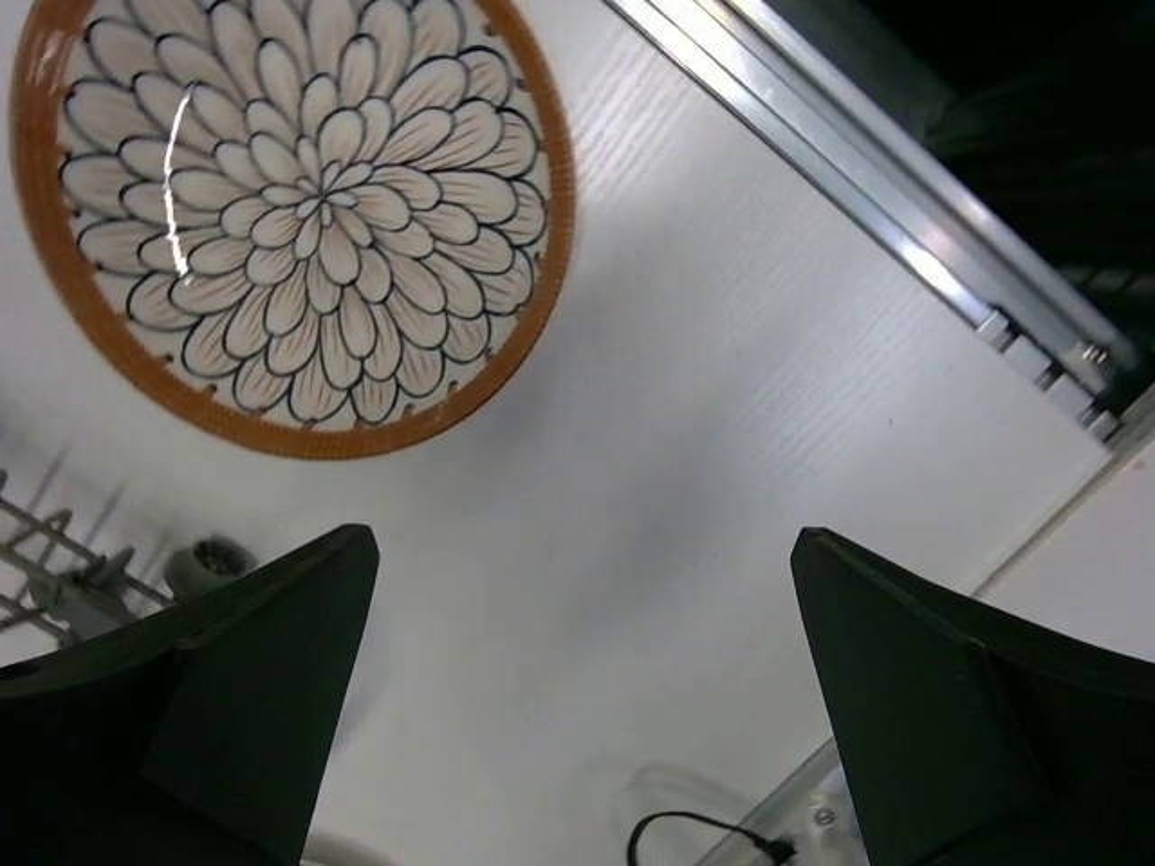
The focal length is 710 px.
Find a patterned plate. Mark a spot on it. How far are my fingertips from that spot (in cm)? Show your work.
Where the fingertips would meet: pixel (577, 545), depth ≈ 14.9 cm
Patterned plate: pixel (298, 206), depth ≈ 29.0 cm
Forward = object depth - fingertip depth = 29.0 - 14.9 = 14.1 cm
Right of the fingertips ≈ -11.7 cm
Down from the fingertips ≈ -11.8 cm
Total distance = √(forward² + right² + down²) = √(14.1² + (-11.7)² + (-11.8)²) = 21.8 cm
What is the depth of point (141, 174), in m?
0.278
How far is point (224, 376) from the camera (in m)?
0.294
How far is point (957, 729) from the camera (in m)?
0.083
